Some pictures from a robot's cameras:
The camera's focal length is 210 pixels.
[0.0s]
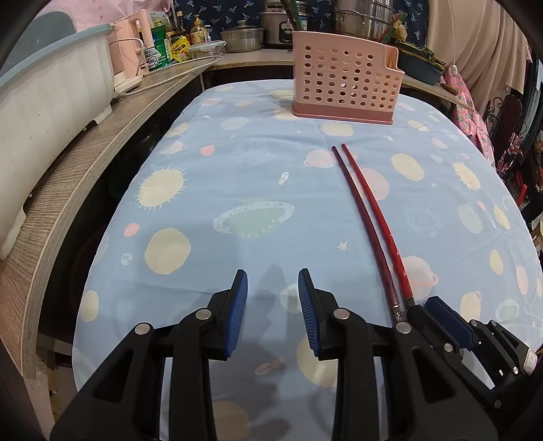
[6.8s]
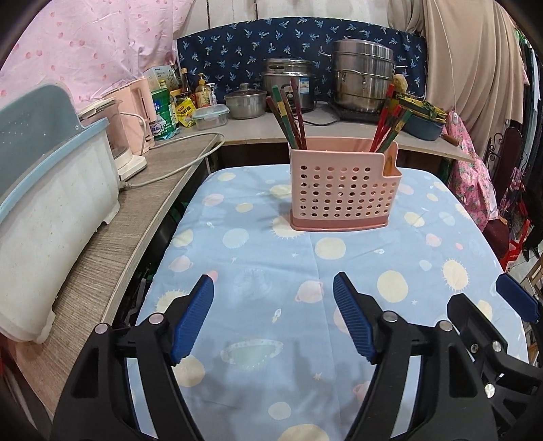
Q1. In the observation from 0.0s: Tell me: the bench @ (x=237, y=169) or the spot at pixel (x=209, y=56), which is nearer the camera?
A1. bench @ (x=237, y=169)

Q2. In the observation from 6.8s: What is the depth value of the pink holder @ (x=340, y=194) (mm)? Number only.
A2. 310

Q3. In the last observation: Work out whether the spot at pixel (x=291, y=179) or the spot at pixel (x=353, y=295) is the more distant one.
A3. spot at pixel (x=291, y=179)

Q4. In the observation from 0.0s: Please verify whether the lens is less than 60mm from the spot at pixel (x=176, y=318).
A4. no

